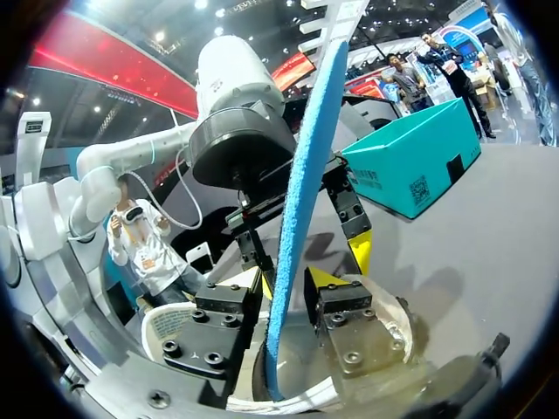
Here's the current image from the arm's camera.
[INFO] nearer item, the point at (214, 85) vs the point at (405, 137): The point at (214, 85)
[INFO] the point at (432, 133) camera depth: 23.7 cm
[INFO] closer one (the point at (157, 299), the point at (165, 113)): The point at (157, 299)
[INFO] range to the point at (328, 266): 31.6 cm
[INFO] the point at (343, 121) distance to camera: 76.8 cm
[INFO] est. distance the point at (328, 266) to the point at (157, 299): 128.4 cm
